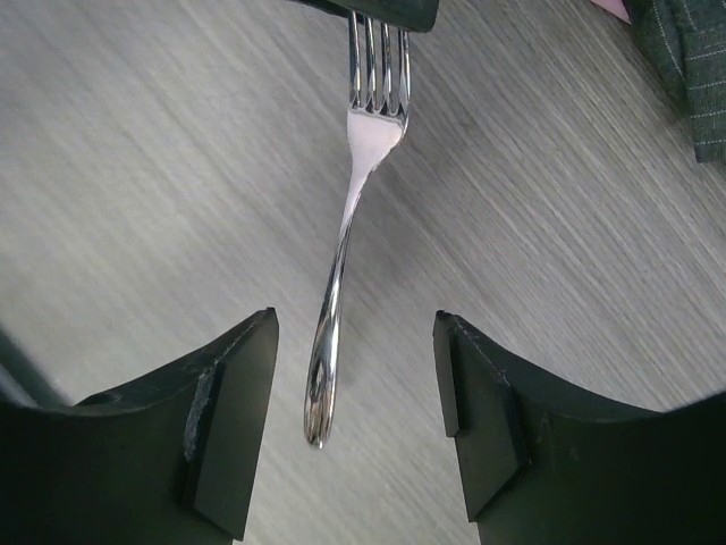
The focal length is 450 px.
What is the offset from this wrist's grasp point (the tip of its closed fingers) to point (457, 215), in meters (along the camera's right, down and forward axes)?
(0.050, -0.047, 0.078)

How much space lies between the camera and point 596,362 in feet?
0.767

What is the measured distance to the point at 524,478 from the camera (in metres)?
0.073

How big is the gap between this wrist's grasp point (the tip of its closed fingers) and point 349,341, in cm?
9.5

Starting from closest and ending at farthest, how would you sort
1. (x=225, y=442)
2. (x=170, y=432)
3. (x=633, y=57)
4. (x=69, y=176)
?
(x=170, y=432), (x=225, y=442), (x=633, y=57), (x=69, y=176)

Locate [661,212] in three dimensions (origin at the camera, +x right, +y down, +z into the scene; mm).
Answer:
(148, -29, 220)

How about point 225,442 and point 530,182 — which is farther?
point 530,182

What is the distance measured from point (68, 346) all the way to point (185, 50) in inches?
7.06

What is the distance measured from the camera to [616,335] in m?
0.231

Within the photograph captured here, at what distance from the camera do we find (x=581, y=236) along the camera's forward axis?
22.4cm

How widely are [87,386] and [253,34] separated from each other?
8.61 inches

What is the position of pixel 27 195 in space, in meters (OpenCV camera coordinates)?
(-0.187, -0.042, 0.244)

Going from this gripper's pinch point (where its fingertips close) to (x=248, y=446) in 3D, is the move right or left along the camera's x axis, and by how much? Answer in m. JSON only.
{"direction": "left", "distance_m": 0.028}

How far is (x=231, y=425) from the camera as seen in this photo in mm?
101

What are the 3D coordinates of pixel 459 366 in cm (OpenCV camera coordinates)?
(2.6, 2.6, 12.1)

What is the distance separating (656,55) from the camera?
0.184m

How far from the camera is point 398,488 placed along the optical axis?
25.4 centimetres

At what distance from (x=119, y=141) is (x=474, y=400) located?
0.227m

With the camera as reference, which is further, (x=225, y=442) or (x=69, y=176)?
(x=69, y=176)

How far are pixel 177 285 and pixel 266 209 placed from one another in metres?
0.066

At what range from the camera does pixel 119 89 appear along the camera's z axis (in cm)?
23.1

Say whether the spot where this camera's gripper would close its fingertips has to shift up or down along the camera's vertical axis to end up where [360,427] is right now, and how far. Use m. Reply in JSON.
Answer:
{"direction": "down", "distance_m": 0.070}

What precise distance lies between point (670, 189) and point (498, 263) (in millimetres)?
91

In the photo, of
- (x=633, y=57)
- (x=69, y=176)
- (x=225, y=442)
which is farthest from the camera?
(x=69, y=176)

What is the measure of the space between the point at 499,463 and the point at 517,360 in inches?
0.97

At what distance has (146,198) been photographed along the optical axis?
0.239 m
